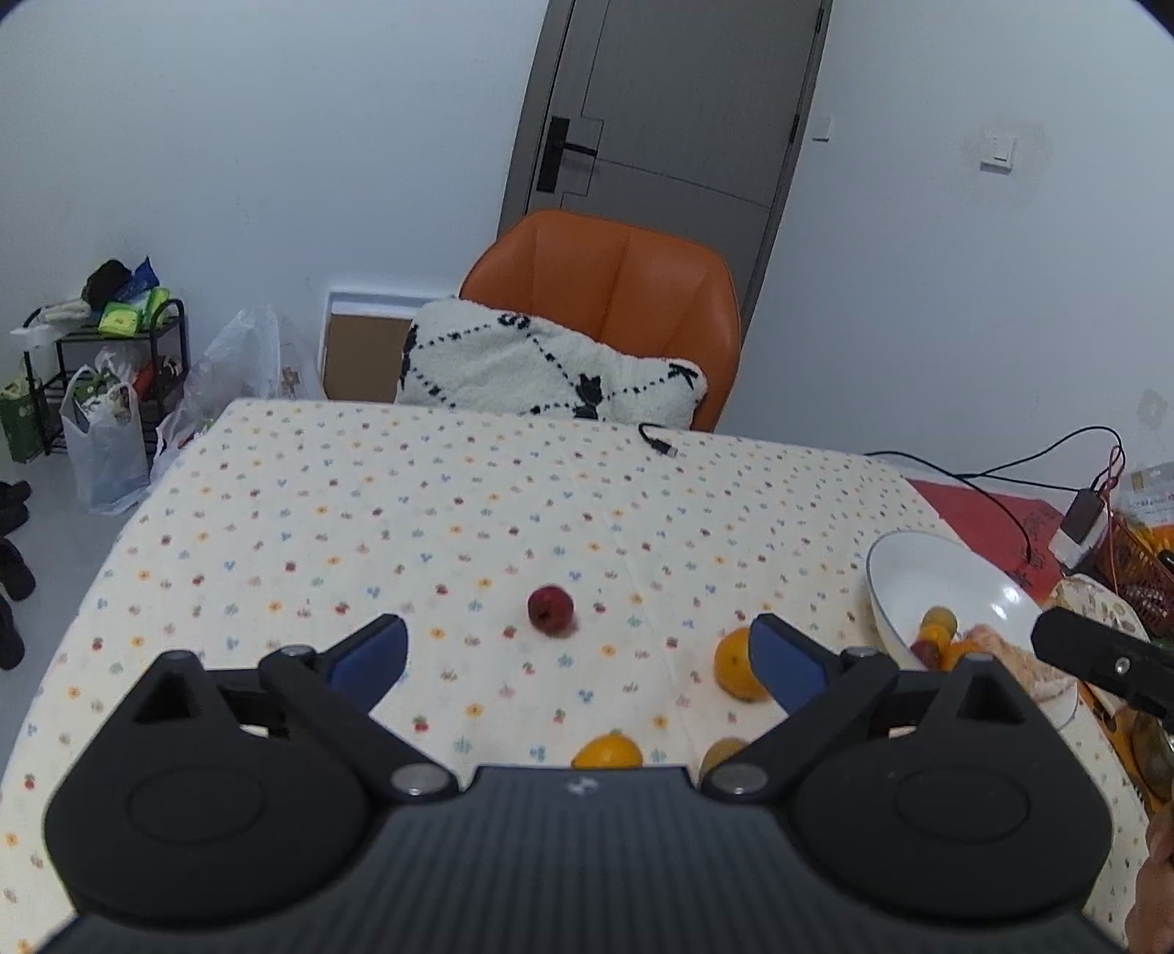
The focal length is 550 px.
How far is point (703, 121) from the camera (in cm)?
139.8
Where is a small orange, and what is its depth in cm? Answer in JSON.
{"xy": [731, 657], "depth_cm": 26.6}
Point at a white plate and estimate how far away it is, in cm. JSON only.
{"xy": [915, 571], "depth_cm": 37.7}
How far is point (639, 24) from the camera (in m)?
1.180
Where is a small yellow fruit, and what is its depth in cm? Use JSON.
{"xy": [613, 750], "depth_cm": 21.1}
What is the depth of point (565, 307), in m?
0.926
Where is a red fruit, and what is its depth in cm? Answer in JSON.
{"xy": [552, 607], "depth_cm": 27.9}
